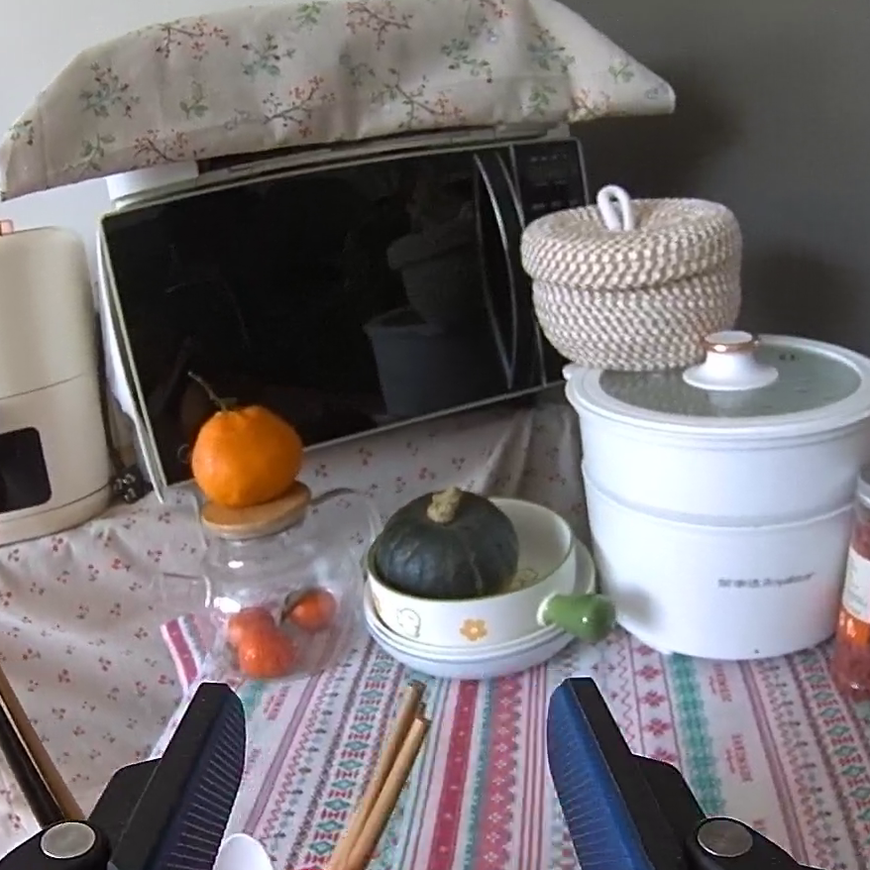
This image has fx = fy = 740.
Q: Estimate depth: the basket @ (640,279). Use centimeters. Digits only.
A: 45.1
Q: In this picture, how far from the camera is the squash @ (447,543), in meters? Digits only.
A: 0.498
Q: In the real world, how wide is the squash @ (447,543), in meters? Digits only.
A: 0.100
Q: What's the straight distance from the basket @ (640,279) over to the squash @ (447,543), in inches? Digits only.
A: 8.7
